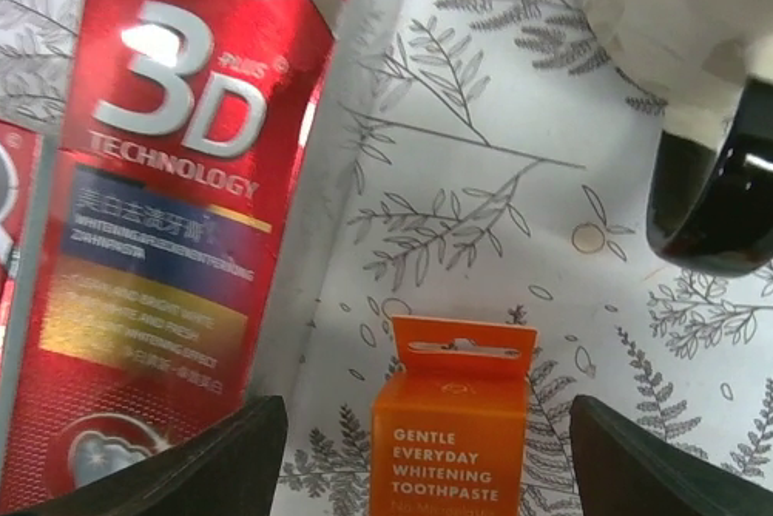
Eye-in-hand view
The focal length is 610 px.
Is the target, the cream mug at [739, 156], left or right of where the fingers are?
right
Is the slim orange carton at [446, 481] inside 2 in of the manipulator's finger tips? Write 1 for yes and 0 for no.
1
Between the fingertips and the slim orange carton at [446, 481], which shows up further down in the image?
the slim orange carton at [446, 481]
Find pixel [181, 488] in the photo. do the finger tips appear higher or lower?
higher
